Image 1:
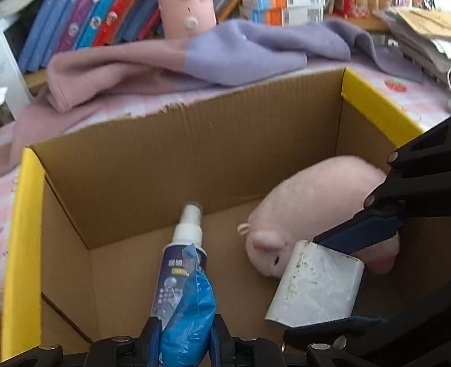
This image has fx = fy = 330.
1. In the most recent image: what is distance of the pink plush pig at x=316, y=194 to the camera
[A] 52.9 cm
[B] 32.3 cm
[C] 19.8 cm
C
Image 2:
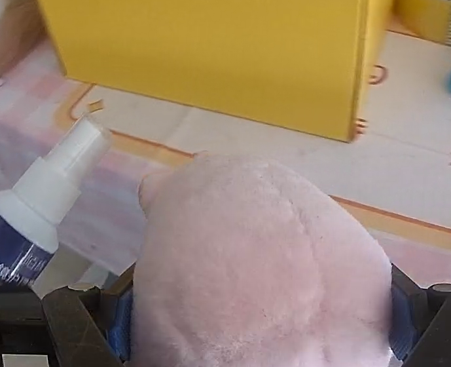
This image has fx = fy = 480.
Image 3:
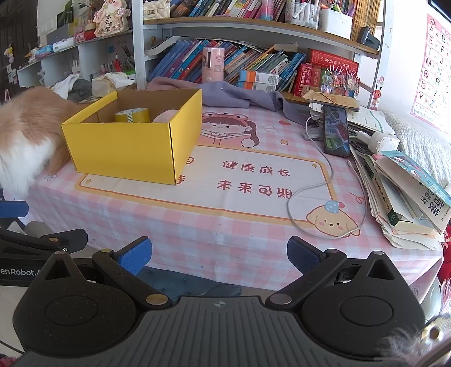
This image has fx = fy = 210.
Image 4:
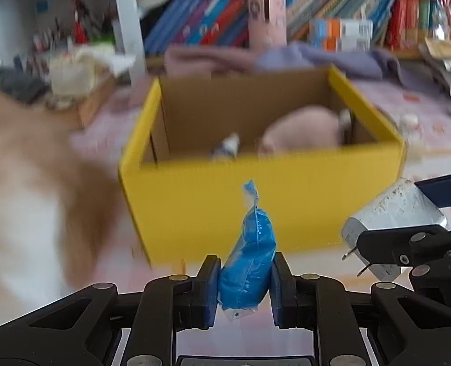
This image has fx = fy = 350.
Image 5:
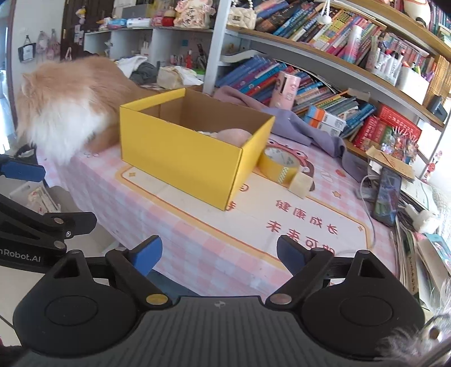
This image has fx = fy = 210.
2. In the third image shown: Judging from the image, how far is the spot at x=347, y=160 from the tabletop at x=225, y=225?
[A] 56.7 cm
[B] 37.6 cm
B
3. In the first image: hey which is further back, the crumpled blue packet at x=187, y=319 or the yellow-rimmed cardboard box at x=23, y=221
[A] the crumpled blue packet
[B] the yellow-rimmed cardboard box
B
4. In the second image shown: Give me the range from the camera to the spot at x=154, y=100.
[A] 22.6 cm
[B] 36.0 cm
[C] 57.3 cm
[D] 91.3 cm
B
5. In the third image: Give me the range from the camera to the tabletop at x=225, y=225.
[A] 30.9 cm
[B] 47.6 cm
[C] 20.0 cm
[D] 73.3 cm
A
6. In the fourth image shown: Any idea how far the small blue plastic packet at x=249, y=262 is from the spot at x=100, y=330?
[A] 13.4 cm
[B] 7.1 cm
B
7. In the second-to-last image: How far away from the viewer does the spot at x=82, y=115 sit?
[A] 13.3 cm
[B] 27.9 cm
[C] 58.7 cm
C
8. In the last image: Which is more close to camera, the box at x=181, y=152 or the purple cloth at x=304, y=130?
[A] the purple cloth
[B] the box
B
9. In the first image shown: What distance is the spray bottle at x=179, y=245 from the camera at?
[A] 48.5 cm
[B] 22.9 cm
B
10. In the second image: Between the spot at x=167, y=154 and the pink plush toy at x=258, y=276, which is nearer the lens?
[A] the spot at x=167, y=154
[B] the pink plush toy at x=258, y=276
B
